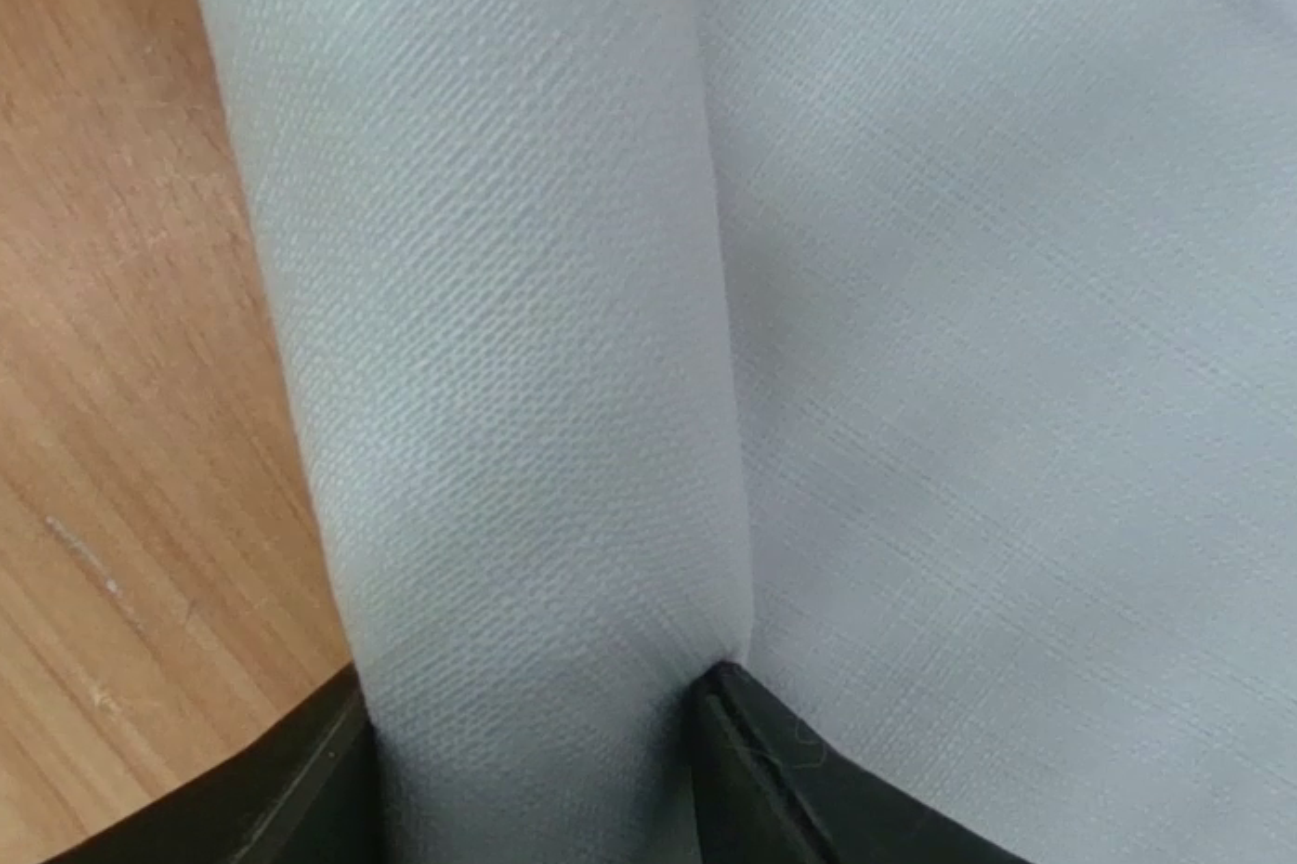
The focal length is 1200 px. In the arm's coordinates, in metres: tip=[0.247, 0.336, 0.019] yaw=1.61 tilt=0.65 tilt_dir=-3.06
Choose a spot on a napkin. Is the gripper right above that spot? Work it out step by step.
Napkin: pixel (1169, 385)
Where the gripper would land: (552, 683)
Error right in the image ≈ 0.075 m
Error up in the image ≈ 0.037 m
Image right, in the arm's axes = (cos(yaw), sin(yaw)) = (cos(1.61), sin(1.61)) = (-0.039, 0.999)
Image up, in the arm's axes = (-sin(yaw), cos(yaw)) = (-0.999, -0.039)
Move = error right × image right + error up × image up = 0.075 × (-0.039, 0.999) + 0.037 × (-0.999, -0.039) = (-0.040, 0.073) m
New position = tip + move = (0.247, 0.336) + (-0.040, 0.073) = (0.207, 0.409) m
Length of the move = √((-0.040)² + 0.073²) = 0.083 m
Lined up (within 0.02 m)? 0.083 ≥ 0.02, so no
